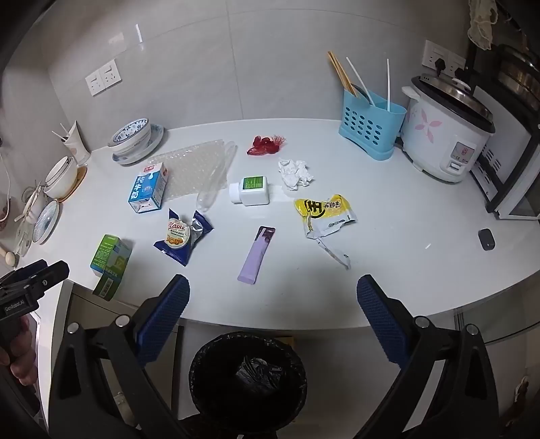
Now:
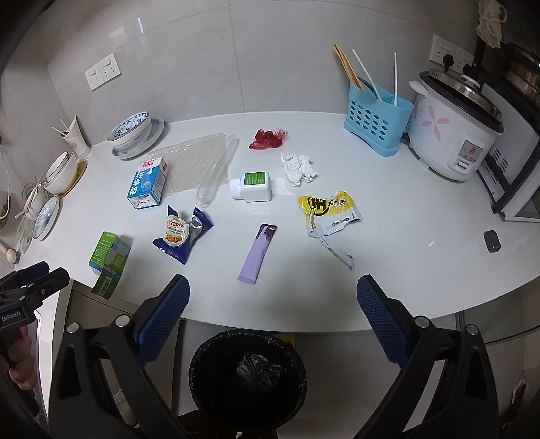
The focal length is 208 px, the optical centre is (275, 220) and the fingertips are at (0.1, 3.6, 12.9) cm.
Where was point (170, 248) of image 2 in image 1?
[172, 250]
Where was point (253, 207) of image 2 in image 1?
[252, 210]
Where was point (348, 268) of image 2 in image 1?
[345, 268]
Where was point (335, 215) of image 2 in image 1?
[331, 217]
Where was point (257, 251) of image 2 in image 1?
[257, 253]
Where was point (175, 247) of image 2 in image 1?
[176, 249]
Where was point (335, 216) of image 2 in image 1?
[331, 218]
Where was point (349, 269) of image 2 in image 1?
[345, 268]
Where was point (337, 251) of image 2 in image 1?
[333, 251]
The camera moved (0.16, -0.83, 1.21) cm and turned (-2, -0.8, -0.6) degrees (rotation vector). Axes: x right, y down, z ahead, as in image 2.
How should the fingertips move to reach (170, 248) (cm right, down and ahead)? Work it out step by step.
In image 1: (172, 250)
Lens distortion: too large to triangulate
Estimated depth ~ 30.3 cm
Right of the camera ~ -16.8 cm
Down from the camera ~ 4.6 cm
From the fingertips = (right, down, depth) - fingertips = (-16.8, 4.6, 30.3) - (0.1, 3.6, 12.9) = (-16.9, 1.0, 17.4) cm
If I closed now, would that point be between the fingertips? no
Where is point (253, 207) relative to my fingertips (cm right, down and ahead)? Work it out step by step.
In image 1: (252, 210)
Lens distortion: small
Corrected for the turn = (252, 210) rotated by (2, 0.8, 0.6) degrees = (255, 203)
Disparity in y = 203 - 207 = -4 px, too small to triangulate
Estimated depth ~ 36.7 cm
Right of the camera = (x - centre x) * depth / focal length = (253 - 275) * 36.7 / 208 = -3.9 cm
Down from the camera = (y - centre y) * depth / focal length = (207 - 220) * 36.7 / 208 = -2.3 cm
From the fingertips = (right, down, depth) - fingertips = (-3.9, -2.3, 36.7) - (0.1, 3.6, 12.9) = (-4.0, -5.9, 23.8) cm
If I closed now, would that point be between the fingertips? no
